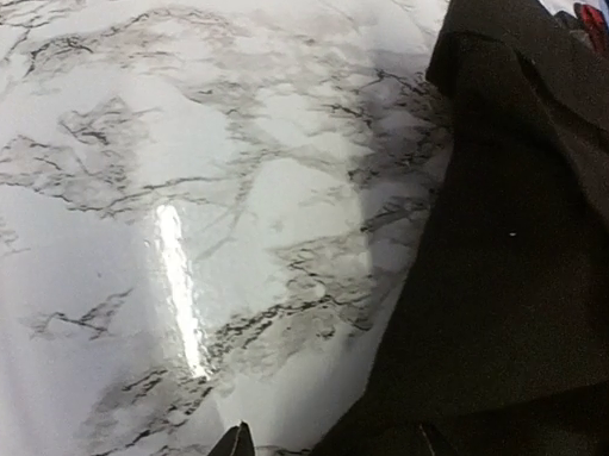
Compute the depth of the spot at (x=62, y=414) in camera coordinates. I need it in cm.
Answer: That's 10.2 centimeters.
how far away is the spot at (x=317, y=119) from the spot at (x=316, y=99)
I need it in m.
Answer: Around 0.009 meters, point to point.
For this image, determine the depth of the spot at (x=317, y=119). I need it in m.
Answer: Depth: 0.156 meters.
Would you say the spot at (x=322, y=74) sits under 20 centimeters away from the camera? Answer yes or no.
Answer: Yes
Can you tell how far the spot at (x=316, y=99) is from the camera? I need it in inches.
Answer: 6.2 inches, roughly.
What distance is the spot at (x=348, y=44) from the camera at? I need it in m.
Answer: Looks like 0.171 meters.
